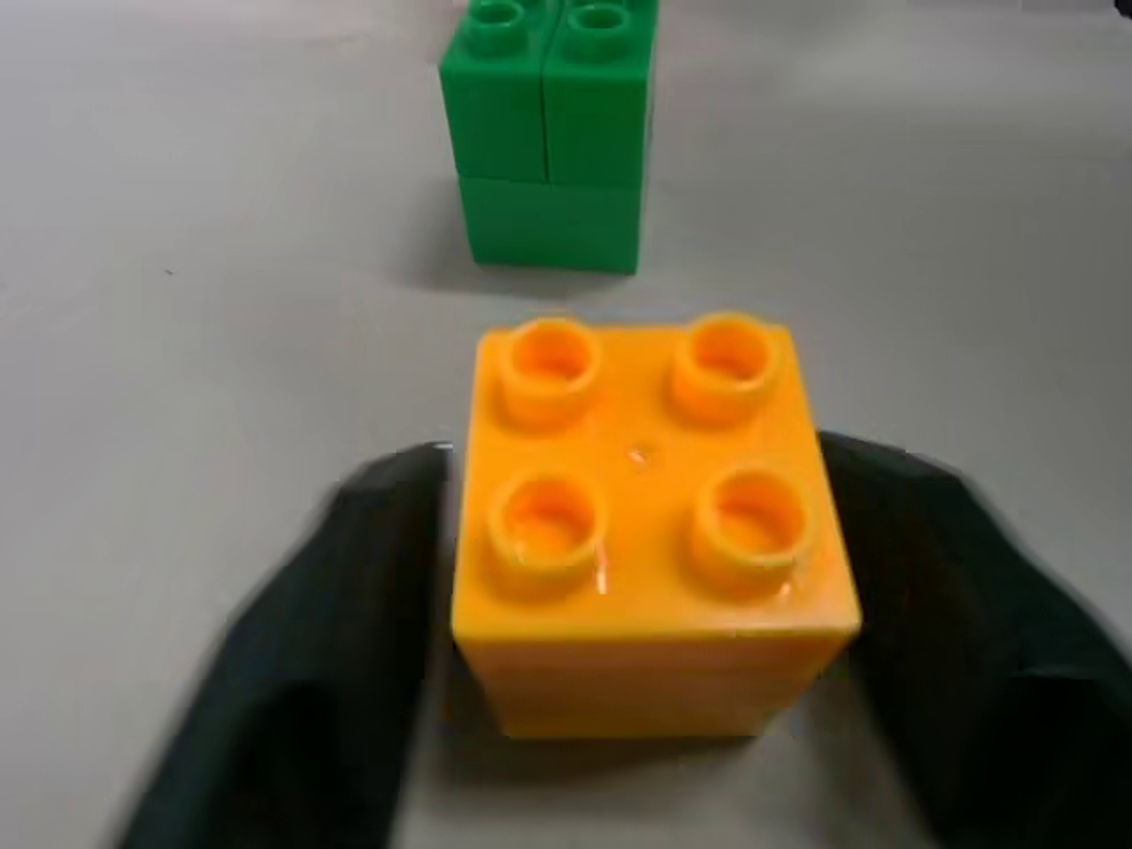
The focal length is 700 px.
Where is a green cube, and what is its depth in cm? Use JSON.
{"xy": [552, 225], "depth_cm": 11.7}
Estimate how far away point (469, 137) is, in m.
0.11
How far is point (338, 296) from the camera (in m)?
0.13
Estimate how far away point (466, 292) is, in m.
0.12
